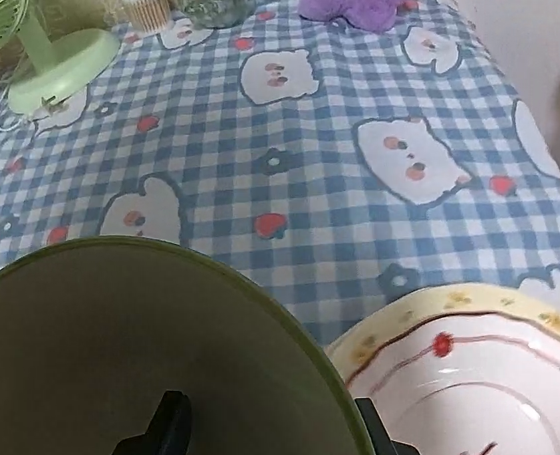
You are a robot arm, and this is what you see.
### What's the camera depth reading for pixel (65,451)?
Maybe 10.6 cm.

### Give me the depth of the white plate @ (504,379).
About 19.5 cm.

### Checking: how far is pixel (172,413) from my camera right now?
It's 9.6 cm away.

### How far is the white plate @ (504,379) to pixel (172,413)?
Best guess: 18.7 cm.

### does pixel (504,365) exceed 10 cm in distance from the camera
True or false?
True

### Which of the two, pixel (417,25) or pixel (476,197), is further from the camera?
Looks like pixel (417,25).

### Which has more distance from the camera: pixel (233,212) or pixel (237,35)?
Probably pixel (237,35).

